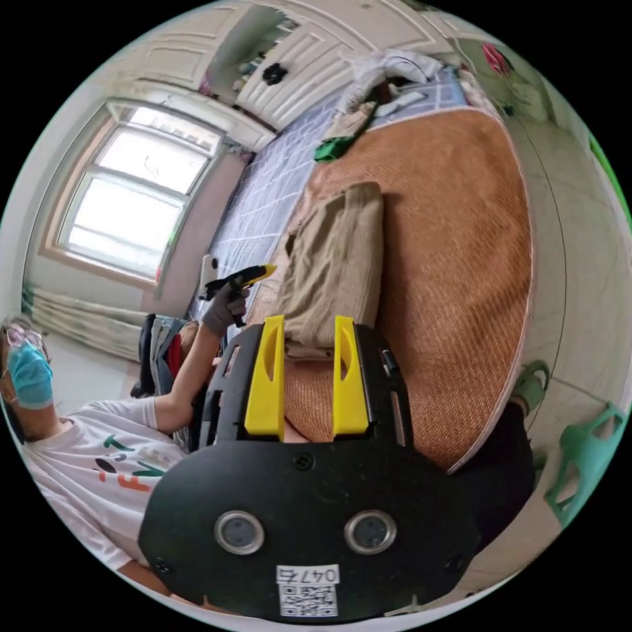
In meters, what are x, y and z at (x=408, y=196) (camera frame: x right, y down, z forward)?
(0.167, -0.232, 0.275)

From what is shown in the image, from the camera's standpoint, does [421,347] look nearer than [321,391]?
Yes

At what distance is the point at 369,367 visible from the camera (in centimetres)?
8.3

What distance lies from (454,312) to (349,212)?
0.807 feet

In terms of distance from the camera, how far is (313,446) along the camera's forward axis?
4.9cm

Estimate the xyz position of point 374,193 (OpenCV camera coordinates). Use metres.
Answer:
(0.104, -0.238, 0.290)

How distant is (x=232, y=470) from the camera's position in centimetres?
4.0

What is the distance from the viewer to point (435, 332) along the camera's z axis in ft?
0.707

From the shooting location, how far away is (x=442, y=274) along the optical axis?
21.9 centimetres

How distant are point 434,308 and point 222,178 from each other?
218.9 cm

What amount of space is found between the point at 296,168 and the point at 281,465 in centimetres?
97.7

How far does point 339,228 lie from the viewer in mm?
314

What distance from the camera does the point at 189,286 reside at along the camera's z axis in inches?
63.16

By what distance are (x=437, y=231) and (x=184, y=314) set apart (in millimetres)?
2127

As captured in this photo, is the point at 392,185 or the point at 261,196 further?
the point at 261,196

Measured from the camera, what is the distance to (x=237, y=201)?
1357mm

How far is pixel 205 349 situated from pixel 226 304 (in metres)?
0.124

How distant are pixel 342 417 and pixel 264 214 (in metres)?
0.930

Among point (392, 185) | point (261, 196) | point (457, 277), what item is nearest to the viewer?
point (457, 277)

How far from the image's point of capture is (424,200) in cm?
25.0

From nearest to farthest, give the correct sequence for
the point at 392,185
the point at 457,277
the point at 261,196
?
1. the point at 457,277
2. the point at 392,185
3. the point at 261,196

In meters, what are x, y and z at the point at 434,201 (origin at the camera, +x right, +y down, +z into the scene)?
(0.195, -0.201, 0.237)
